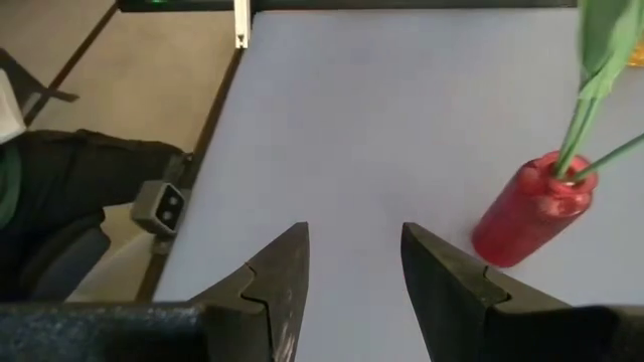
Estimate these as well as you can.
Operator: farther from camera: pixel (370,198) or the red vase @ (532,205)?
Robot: pixel (370,198)
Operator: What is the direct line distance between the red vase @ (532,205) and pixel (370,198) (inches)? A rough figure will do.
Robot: 7 in
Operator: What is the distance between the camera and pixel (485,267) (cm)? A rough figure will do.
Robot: 7 cm
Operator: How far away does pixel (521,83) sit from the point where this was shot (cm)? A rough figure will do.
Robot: 44 cm
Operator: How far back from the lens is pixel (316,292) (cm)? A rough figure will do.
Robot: 32 cm
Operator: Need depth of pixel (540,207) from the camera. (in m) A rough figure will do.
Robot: 0.22 m
